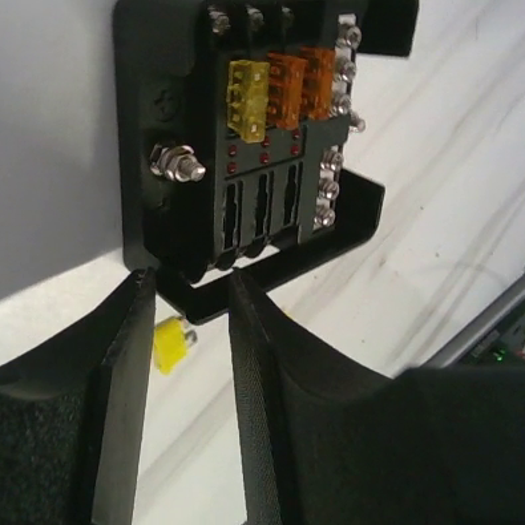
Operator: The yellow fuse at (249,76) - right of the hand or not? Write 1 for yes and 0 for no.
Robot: 1
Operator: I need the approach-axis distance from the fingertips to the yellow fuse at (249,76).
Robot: 2.5 centimeters
